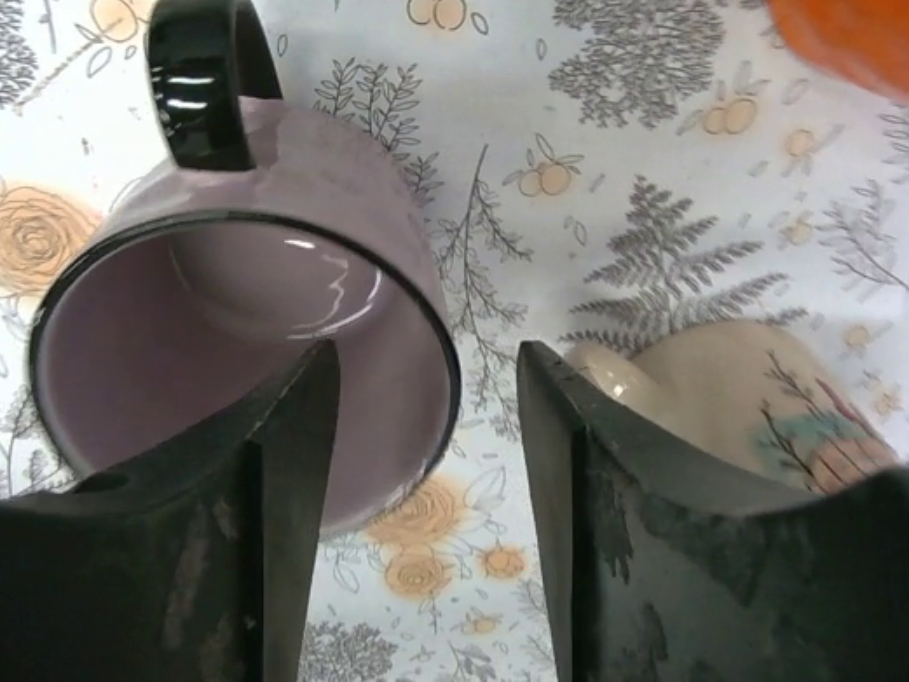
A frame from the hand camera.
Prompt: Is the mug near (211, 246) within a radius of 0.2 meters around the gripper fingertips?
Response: Yep.

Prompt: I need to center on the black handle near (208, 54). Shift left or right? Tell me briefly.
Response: That's left.

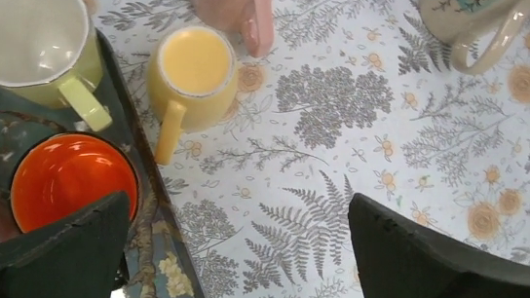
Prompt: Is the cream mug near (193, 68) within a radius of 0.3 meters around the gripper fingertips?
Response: Yep.

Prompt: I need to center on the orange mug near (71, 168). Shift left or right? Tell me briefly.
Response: That's left.

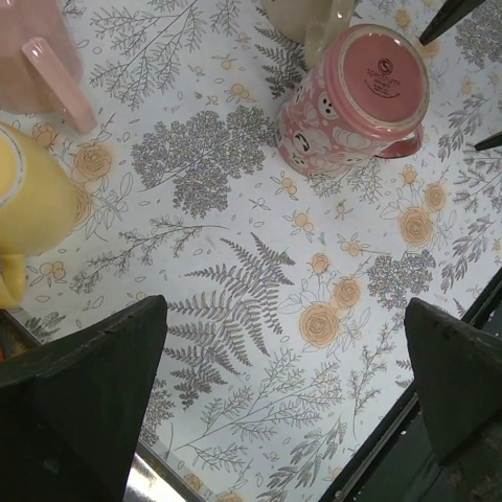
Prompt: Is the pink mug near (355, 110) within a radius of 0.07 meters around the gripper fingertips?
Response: Nope.

